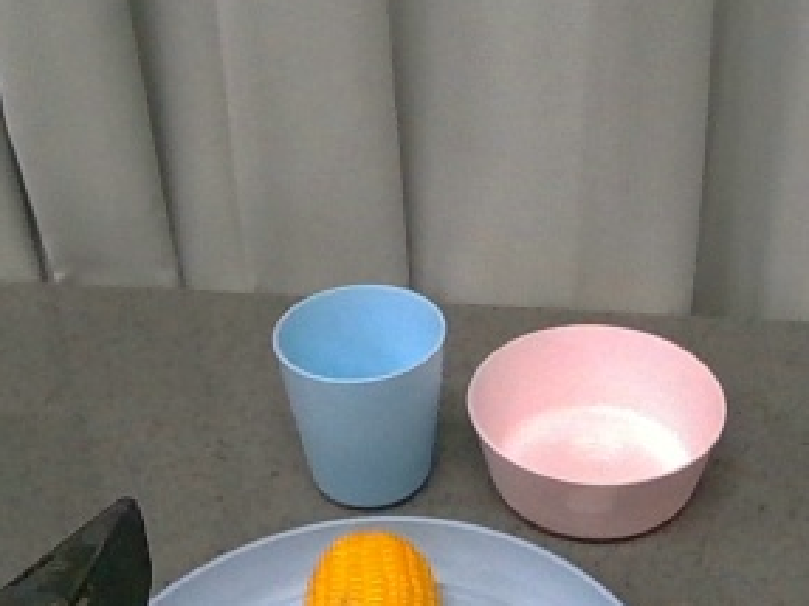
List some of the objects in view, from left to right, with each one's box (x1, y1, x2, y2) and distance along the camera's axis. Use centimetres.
blue cup: [273, 285, 445, 507], 54.9 cm
pink bowl: [468, 324, 727, 538], 57.2 cm

